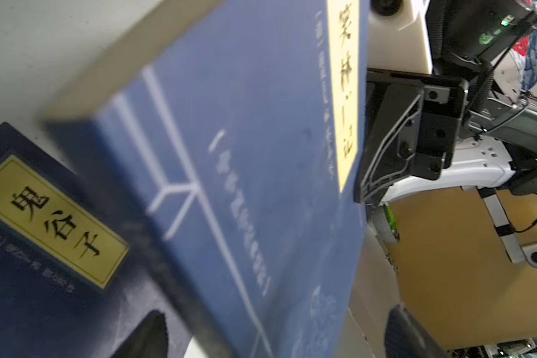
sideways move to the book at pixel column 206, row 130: 0.011m to the left
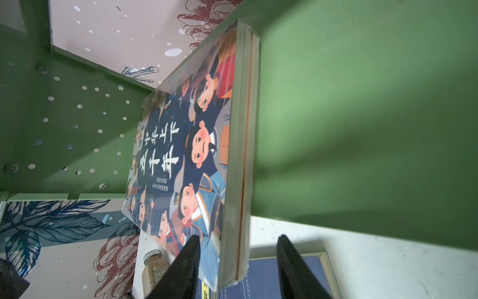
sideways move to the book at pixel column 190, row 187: 0.036m to the left
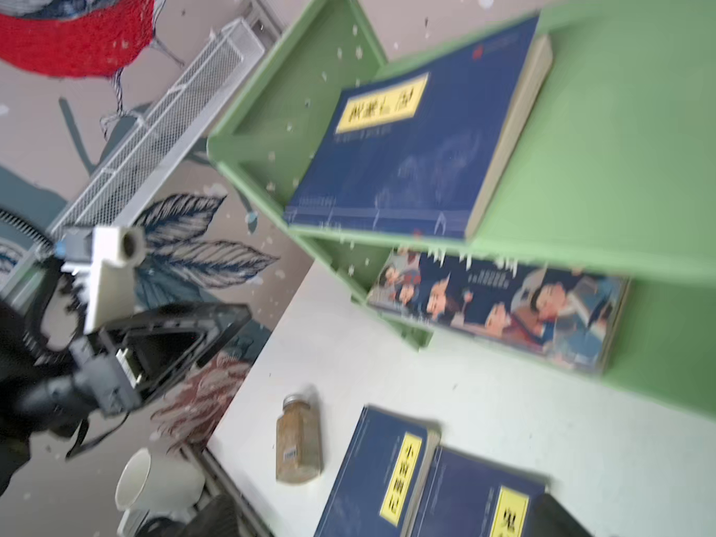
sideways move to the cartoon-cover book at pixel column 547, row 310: 0.132m to the right
